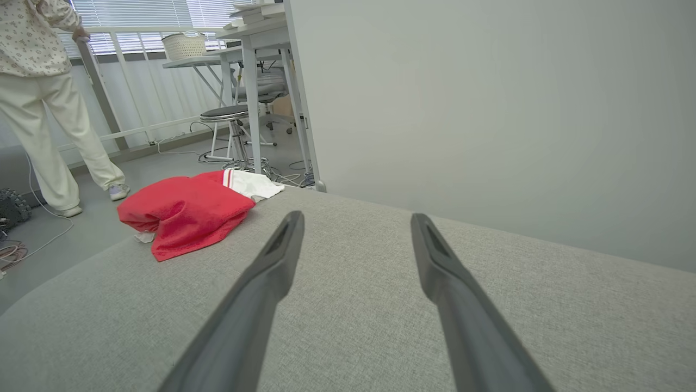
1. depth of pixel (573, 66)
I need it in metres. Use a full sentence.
The range from the camera to pixel (573, 66) is 0.399 meters.
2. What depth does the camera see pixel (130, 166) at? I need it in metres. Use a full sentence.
The camera is separated from pixel (130, 166) by 2.432 meters.
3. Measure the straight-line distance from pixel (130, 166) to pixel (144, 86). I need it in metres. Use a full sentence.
The real-world distance between pixel (130, 166) and pixel (144, 86) is approximately 0.832 meters.
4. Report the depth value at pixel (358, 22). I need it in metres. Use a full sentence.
The depth at pixel (358, 22) is 0.590 meters.
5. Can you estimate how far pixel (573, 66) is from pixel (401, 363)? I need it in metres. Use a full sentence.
The 3D distance between pixel (401, 363) and pixel (573, 66) comes to 0.494 meters.
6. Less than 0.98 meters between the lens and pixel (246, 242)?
yes
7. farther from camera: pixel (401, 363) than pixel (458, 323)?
yes
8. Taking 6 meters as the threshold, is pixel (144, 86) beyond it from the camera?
no
